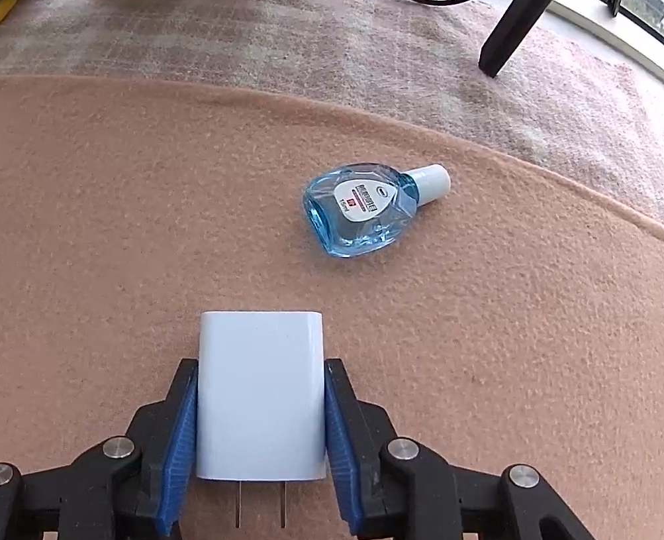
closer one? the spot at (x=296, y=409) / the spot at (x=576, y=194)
The spot at (x=296, y=409)
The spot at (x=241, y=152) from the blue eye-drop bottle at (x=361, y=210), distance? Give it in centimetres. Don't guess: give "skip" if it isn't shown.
Around 5.4 cm
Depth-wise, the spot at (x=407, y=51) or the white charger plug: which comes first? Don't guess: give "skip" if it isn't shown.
The white charger plug
